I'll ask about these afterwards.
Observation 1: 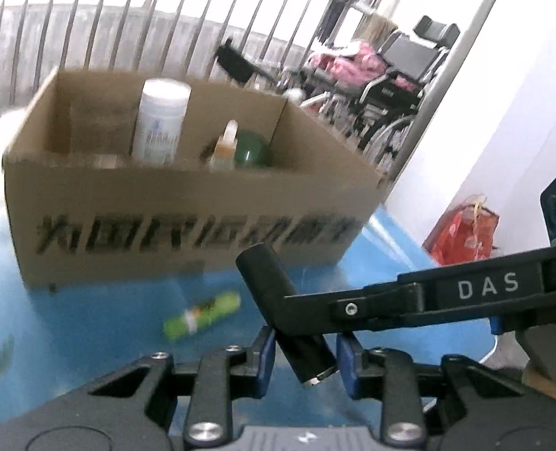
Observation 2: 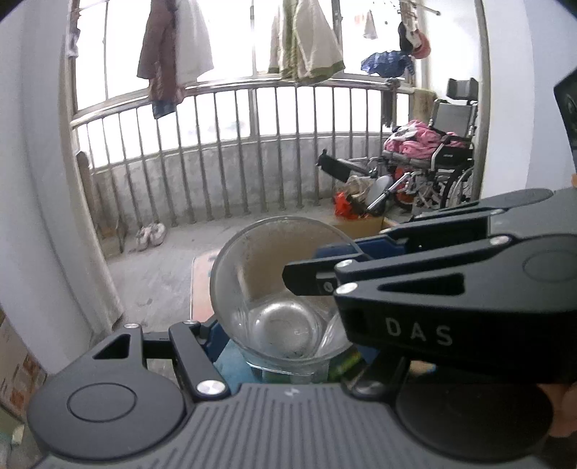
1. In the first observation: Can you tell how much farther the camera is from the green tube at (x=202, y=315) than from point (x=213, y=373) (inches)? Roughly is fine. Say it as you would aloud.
six inches
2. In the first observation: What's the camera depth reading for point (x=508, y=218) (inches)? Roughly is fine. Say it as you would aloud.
fifty-eight inches
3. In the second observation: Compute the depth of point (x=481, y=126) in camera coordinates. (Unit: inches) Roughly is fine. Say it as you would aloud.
forty-two inches
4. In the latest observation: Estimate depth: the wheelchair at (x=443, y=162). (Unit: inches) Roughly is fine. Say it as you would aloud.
fifty-one inches
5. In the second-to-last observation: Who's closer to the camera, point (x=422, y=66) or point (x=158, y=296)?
point (x=158, y=296)
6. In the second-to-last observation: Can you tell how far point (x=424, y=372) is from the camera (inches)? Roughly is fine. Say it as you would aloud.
three inches
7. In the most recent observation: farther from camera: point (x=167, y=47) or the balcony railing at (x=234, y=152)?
the balcony railing at (x=234, y=152)
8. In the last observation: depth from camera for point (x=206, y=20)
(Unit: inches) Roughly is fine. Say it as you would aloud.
forty-three inches
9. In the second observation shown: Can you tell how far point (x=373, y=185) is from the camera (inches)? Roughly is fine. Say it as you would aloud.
fifty-eight inches
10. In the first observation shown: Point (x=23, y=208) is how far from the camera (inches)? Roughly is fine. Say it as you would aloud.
seven inches
